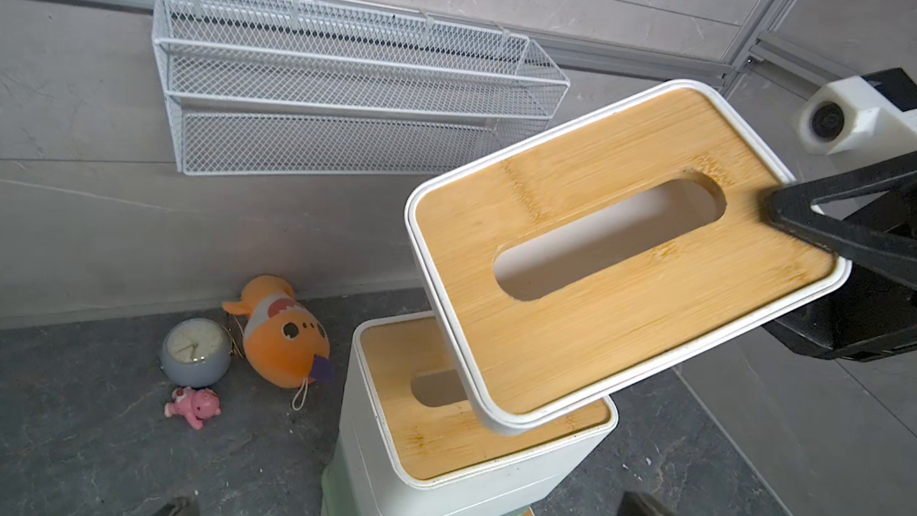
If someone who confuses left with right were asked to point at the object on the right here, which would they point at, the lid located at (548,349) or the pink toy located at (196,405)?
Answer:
the pink toy
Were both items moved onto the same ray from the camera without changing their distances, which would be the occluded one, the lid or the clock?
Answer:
the clock
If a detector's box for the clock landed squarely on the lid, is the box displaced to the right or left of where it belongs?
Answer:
right
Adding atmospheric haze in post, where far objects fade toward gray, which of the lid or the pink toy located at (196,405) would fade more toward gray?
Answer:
the pink toy
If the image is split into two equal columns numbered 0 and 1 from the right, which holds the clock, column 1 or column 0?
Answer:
column 1
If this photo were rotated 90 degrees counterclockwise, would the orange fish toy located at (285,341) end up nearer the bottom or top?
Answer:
bottom
